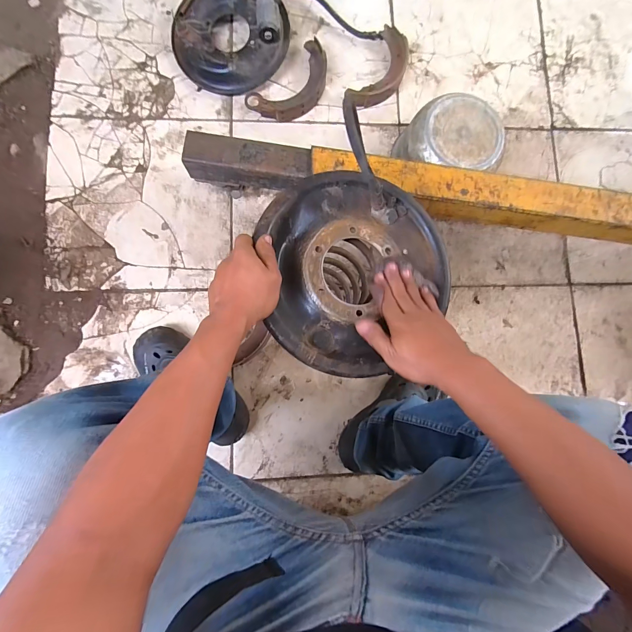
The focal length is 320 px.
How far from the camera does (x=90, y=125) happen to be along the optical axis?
0.727m

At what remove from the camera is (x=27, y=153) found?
0.712m

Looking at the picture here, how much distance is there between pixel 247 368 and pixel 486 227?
25.63 inches

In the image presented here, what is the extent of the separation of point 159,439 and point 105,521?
0.054m

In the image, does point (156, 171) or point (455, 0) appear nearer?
point (156, 171)

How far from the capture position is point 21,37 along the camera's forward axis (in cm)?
71.7

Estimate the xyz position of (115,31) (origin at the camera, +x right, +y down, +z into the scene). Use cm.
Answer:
(-46.5, -66.0, 75.0)

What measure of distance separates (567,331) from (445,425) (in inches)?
20.46

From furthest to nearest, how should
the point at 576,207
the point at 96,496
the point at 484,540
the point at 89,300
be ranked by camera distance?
the point at 89,300
the point at 576,207
the point at 484,540
the point at 96,496

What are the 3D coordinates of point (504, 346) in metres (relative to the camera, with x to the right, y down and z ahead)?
(0.435, 0.070, 0.747)

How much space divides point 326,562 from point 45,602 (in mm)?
246

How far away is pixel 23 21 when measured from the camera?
28.41 inches

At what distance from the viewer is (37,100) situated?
72.4cm

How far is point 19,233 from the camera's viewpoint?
27.54 inches

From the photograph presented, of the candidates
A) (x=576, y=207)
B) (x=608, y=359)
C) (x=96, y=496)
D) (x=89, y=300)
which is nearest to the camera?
(x=96, y=496)

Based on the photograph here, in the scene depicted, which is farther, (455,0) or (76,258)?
(455,0)

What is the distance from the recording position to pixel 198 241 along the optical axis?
72.1cm

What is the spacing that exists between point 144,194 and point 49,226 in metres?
0.210

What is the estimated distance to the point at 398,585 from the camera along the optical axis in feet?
1.037

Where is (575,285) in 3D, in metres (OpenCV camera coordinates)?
(0.630, -0.074, 0.787)

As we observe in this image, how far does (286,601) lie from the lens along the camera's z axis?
12.28 inches

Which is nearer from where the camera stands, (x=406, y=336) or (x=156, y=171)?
(x=406, y=336)

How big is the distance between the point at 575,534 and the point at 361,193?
41.2 centimetres
